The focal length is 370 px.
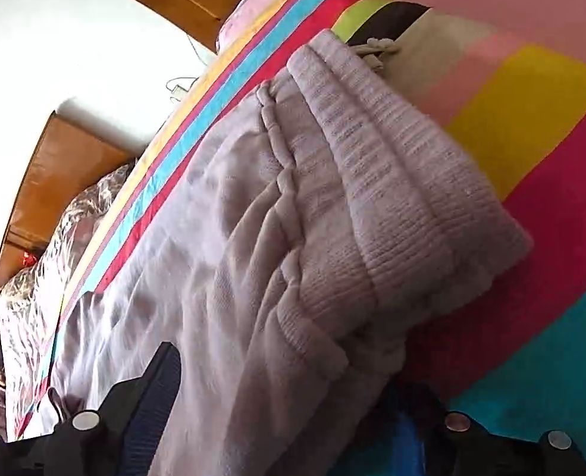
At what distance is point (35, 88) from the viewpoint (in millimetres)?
1296

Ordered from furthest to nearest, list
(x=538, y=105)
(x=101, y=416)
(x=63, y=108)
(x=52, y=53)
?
(x=63, y=108)
(x=52, y=53)
(x=538, y=105)
(x=101, y=416)

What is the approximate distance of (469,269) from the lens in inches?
3.87

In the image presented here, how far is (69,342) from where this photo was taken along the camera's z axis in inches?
15.69

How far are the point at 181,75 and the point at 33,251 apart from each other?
1.30m

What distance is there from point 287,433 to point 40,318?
1.94m

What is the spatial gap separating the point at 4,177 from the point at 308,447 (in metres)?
2.07

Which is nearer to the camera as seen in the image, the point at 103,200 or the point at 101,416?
the point at 101,416

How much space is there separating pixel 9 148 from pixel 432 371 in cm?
201.3

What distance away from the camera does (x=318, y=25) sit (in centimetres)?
30.7

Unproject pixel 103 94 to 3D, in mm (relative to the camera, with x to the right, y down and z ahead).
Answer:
(-865, -681, 1448)

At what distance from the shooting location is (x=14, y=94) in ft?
4.14

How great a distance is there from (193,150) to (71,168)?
154.2cm

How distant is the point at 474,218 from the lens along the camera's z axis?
0.09m

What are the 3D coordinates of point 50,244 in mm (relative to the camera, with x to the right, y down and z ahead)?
(-1239, 15, 1581)

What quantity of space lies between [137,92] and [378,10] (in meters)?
1.57

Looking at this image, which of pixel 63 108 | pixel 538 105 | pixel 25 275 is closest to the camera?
pixel 538 105

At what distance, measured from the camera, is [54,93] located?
4.422ft

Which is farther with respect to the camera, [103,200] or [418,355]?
[103,200]

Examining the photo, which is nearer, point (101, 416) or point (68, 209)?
point (101, 416)

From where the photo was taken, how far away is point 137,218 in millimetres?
439

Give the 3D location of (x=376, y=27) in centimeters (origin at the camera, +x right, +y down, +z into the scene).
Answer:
(6.3, -15.5, 23.2)

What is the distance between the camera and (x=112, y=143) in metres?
1.60
